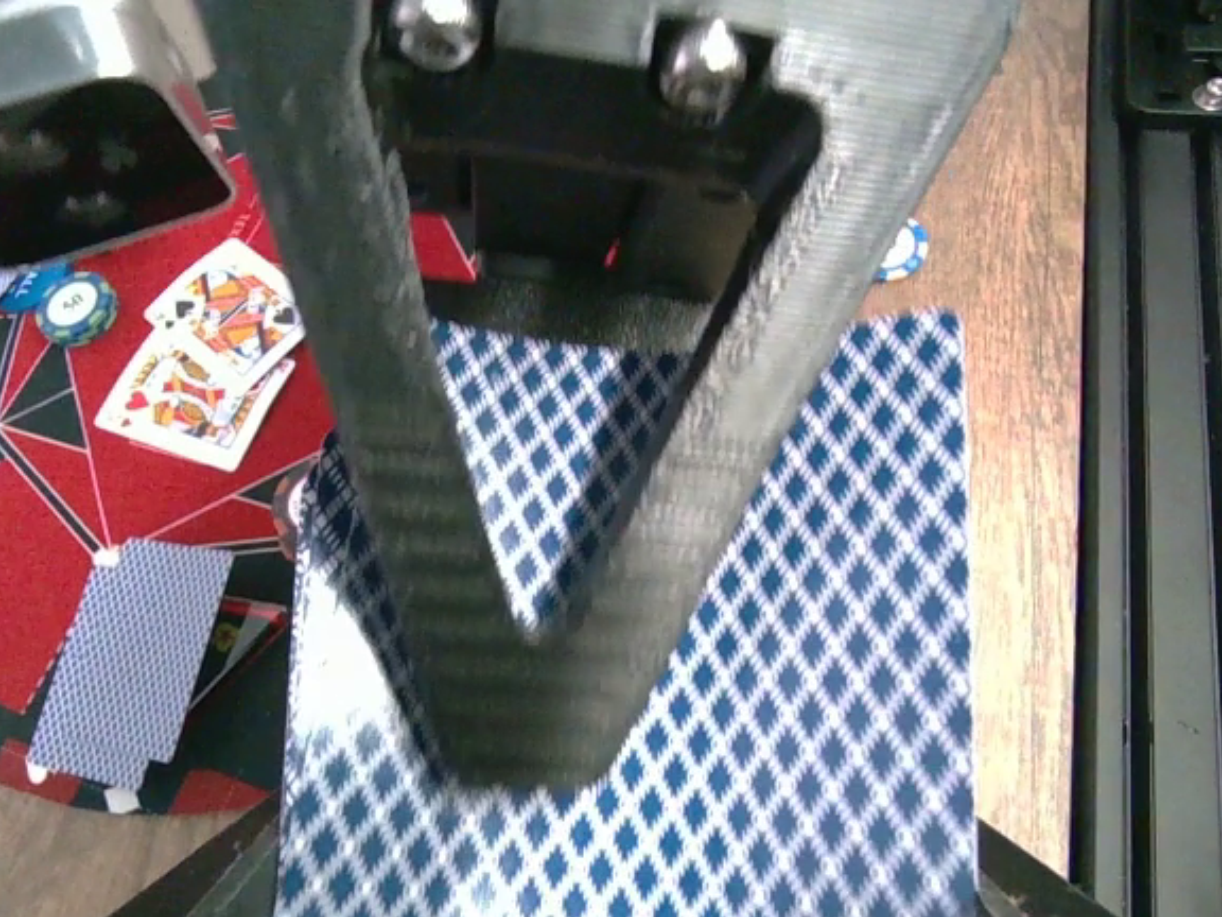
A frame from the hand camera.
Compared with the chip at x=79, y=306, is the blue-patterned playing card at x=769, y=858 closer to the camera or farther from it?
closer
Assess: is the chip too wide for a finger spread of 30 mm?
yes
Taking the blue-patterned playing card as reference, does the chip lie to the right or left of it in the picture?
left
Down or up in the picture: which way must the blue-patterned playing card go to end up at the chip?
up
